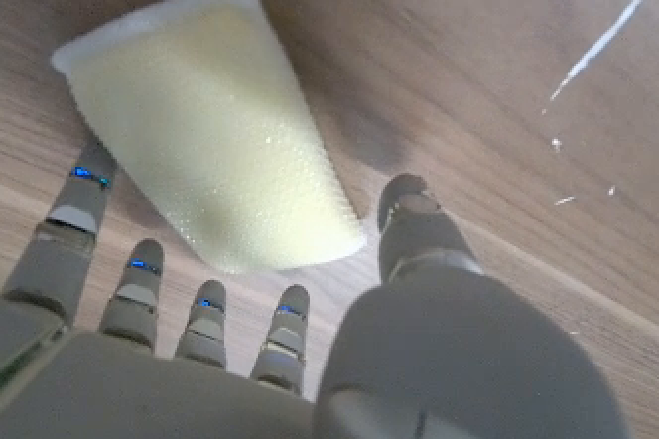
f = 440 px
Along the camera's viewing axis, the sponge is 14.1 cm out.
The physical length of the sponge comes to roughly 10.1 cm.
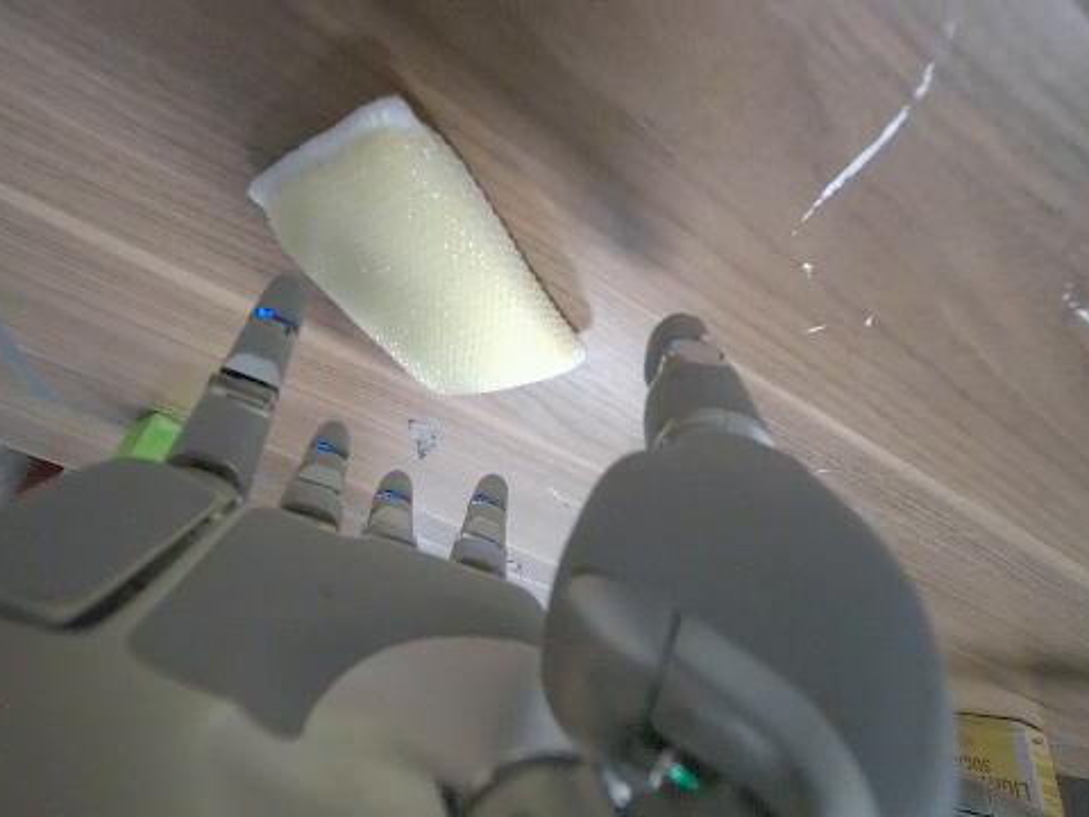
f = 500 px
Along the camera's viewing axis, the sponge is 15.3 cm out.
